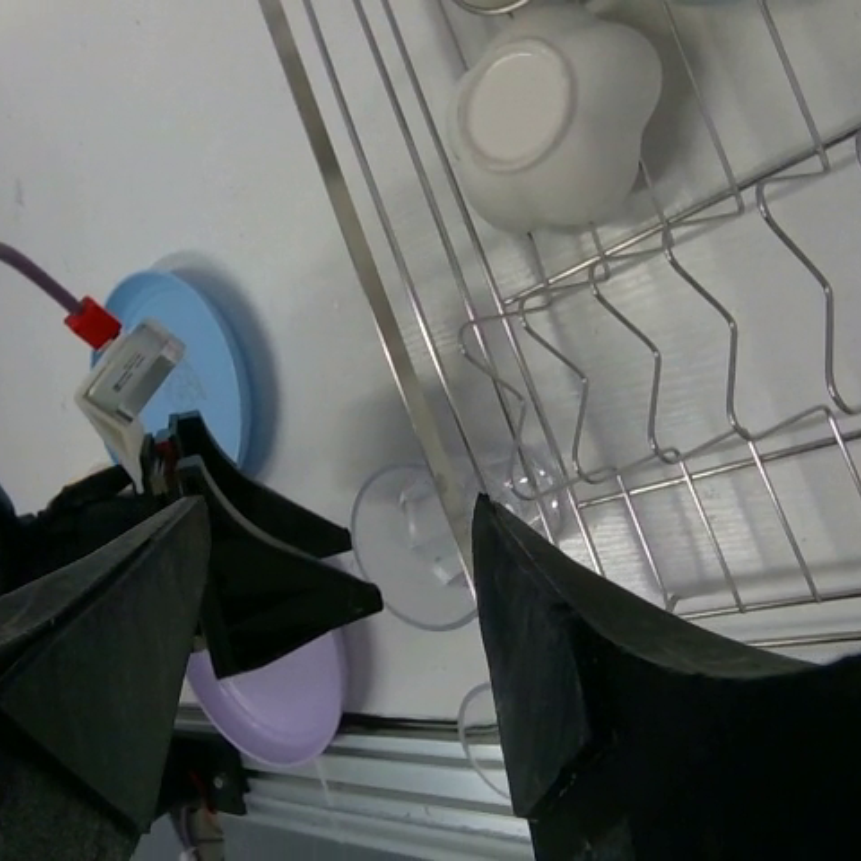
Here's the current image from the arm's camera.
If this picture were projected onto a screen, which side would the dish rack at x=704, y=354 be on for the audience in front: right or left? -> right
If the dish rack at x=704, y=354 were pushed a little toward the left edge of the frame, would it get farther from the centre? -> no
